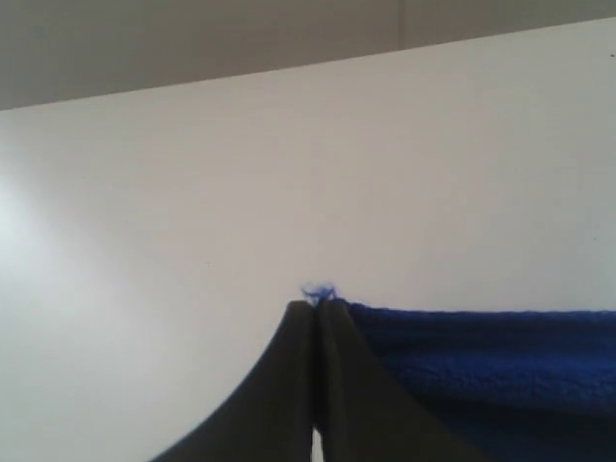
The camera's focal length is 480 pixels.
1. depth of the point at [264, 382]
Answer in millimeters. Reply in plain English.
In camera coordinates, the point at [264, 382] has a depth of 82 millimetres.
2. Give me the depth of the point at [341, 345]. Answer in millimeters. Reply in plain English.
Measured from the camera, the point at [341, 345] is 93 millimetres away.
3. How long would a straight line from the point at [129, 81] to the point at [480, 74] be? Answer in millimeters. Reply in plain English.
Measured point to point, the point at [129, 81] and the point at [480, 74] are 349 millimetres apart.
